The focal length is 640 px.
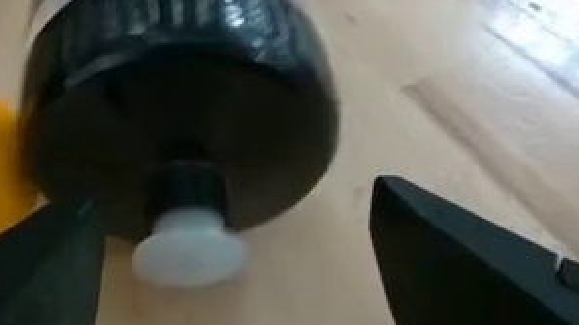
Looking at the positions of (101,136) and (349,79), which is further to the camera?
(349,79)

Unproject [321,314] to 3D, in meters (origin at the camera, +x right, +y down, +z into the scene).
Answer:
(0.007, 0.034, 0.149)

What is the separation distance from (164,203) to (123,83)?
0.024 m

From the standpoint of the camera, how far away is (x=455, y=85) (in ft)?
0.664

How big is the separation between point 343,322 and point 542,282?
0.259 ft

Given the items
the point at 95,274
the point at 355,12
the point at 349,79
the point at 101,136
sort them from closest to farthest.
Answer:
the point at 95,274
the point at 101,136
the point at 349,79
the point at 355,12

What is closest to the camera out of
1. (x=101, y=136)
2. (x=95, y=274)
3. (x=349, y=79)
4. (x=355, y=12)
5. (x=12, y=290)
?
(x=12, y=290)

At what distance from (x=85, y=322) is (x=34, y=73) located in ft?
0.170

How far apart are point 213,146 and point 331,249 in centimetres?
5.0

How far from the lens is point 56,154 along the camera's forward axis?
0.118 metres

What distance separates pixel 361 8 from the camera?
22.4 cm

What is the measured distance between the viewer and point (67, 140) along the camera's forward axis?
116mm

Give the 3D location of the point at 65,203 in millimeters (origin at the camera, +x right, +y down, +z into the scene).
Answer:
(-33, 6, 91)

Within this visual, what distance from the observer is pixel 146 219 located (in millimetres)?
122

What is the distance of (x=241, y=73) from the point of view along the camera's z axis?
11.4cm

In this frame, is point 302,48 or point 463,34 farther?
point 463,34

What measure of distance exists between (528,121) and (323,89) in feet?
0.306

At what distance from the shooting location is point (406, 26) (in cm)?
22.0

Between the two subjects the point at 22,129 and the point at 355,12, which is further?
the point at 355,12

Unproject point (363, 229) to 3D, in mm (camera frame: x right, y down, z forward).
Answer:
(17, 16, 165)

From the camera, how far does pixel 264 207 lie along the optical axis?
14.2cm

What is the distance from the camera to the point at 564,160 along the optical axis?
186mm

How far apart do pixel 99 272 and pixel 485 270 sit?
0.183ft
